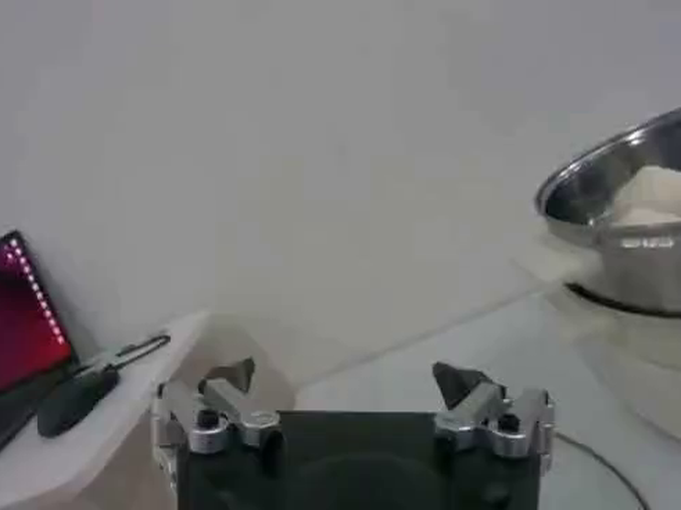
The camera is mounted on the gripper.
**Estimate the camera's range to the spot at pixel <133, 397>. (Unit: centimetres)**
52.6 centimetres.

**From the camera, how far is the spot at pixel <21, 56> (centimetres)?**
67.3 centimetres.

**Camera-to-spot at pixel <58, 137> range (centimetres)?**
70.1 centimetres.

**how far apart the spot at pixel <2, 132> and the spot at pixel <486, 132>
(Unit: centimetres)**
74.3 centimetres.

